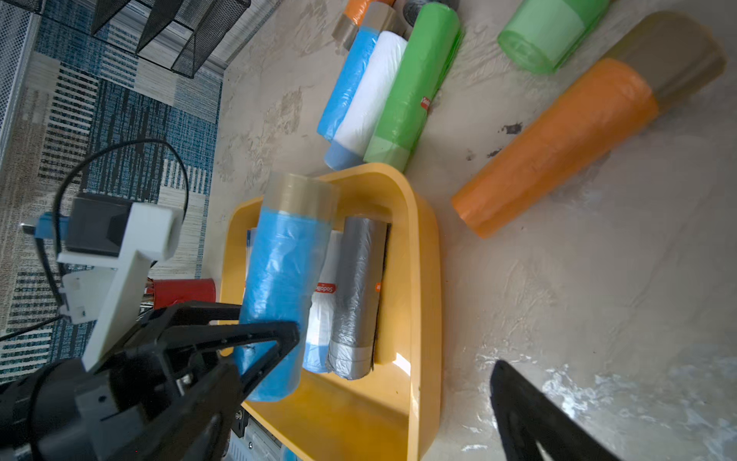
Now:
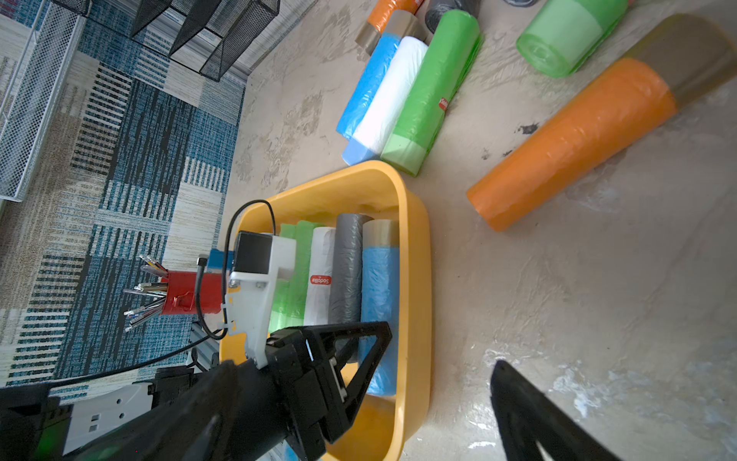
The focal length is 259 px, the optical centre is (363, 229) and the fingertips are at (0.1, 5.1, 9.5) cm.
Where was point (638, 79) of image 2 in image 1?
[621, 81]
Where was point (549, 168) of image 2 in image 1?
[533, 173]
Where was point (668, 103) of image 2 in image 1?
[651, 106]
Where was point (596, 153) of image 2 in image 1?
[579, 157]
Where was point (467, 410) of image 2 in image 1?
[459, 414]
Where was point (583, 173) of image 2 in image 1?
[567, 176]
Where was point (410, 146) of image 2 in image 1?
[392, 149]
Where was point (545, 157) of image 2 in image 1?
[529, 161]
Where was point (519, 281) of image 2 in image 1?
[507, 285]
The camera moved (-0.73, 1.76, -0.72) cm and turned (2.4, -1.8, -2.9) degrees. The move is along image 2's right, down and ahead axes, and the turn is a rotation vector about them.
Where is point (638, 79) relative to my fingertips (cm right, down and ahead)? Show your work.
In image 1: (621, 81)
Lens distortion: small
Corrected for the turn = (621, 81) rotated by (-2.4, 1.8, 2.9) degrees = (639, 104)
Shift in y = 104 - 79 = 25 px
Pixels from centre = 104 - 229 = -125 px
Depth = (focal length × move down - pixels from centre × move ahead) / shift = (259 × 1.76 - (-125) × (-0.72)) / 25 = (455.84 - 90) / 25 = 365.84 / 25 = 14.6 cm
Right of the camera ≈ 15.6 cm
Down from the camera ≈ -7.9 cm
Offset = (right, down, depth) - fingertips = (15.6, -7.9, 14.6) - (0.1, 5.1, 9.5) = (15.5, -13.0, 5.1) cm
Between the fingers? no
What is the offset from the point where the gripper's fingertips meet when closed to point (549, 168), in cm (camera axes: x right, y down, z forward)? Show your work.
In image 1: (533, 173)
Lens distortion: small
Corrected for the turn = (533, 173) rotated by (-2.4, 1.8, 2.9) degrees = (546, 192)
Shift in y = 192 - 168 = 24 px
Pixels from centre = 192 - 229 = -37 px
Depth = (focal length × move down - pixels from centre × move ahead) / shift = (259 × 1.76 - (-37) × (-0.72)) / 24 = (455.84 - 26.64) / 24 = 429.2 / 24 = 17.9 cm
Right of the camera ≈ 12.9 cm
Down from the camera ≈ -3.9 cm
Offset = (right, down, depth) - fingertips = (12.9, -3.9, 17.9) - (0.1, 5.1, 9.5) = (12.8, -9.0, 8.4) cm
Between the fingers? no
